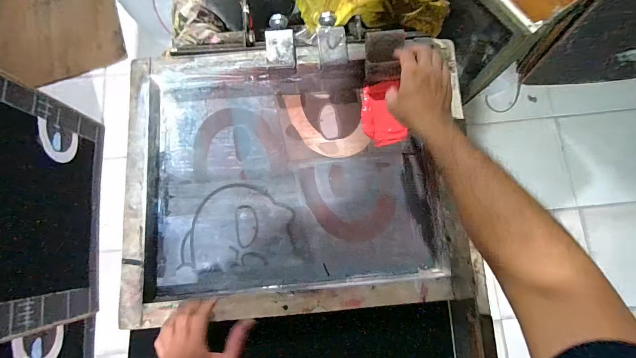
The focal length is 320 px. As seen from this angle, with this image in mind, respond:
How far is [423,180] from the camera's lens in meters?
0.588

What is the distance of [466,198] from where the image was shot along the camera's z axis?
0.356 meters

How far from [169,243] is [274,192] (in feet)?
0.679

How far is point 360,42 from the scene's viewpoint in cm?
61.8

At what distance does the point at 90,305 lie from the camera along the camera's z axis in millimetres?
1245

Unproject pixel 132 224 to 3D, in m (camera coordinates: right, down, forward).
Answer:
(-0.315, 0.078, 0.538)

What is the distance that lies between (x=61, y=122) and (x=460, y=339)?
1456 millimetres

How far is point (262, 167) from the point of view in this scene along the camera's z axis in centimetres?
60.5

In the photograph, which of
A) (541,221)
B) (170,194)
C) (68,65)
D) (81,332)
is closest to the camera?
(541,221)

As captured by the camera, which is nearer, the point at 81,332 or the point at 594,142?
the point at 81,332

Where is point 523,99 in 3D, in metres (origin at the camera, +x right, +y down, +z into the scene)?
(0.907, -0.353, 1.404)

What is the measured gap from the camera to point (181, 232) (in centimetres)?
57.1

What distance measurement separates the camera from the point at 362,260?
1.861 ft

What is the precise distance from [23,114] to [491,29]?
1725 mm

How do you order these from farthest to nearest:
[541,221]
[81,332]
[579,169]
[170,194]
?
1. [579,169]
2. [81,332]
3. [170,194]
4. [541,221]

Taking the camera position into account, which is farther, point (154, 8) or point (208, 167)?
point (154, 8)

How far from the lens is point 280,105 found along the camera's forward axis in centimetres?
62.3

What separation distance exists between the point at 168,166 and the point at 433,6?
0.623 meters

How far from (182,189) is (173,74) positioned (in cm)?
22.3

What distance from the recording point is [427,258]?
563 mm

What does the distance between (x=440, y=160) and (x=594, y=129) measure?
1.418 meters

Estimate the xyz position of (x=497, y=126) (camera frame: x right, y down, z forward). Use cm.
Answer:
(81.7, -24.1, 144.7)

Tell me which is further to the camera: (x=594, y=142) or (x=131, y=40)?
(x=131, y=40)
